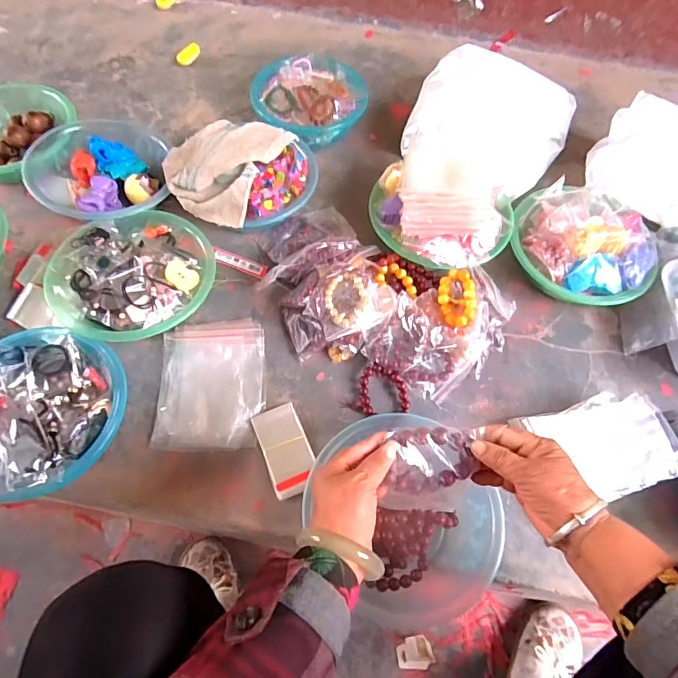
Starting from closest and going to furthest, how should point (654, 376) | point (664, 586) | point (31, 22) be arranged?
1. point (664, 586)
2. point (654, 376)
3. point (31, 22)

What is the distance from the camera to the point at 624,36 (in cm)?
107.5

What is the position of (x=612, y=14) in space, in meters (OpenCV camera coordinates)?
(0.629, -0.746, 1.040)

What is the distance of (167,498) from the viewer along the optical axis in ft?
1.991

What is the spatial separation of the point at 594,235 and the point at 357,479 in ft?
1.845

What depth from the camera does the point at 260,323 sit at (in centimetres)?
71.2

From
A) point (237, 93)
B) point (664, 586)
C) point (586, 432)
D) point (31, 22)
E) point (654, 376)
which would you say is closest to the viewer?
point (664, 586)

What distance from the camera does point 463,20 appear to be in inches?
43.51

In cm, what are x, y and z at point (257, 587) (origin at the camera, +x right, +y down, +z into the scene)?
(-5.8, 17.7, 32.2)

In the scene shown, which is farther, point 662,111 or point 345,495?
point 662,111

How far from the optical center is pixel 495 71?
905 millimetres

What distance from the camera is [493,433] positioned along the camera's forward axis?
431 millimetres

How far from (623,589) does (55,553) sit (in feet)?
2.600

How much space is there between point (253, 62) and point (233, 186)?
55.9 cm

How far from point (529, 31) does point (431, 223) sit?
784 mm

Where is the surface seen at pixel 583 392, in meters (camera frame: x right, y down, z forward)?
(0.382, 0.083, 0.705)

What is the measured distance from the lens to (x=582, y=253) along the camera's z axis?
699mm

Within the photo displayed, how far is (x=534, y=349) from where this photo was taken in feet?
2.410

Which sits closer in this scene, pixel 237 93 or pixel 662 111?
pixel 662 111

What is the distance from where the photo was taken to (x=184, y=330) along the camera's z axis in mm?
701

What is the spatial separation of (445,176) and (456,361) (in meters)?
0.294

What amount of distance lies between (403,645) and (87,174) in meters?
0.926

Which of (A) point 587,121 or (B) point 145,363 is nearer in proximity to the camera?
(B) point 145,363
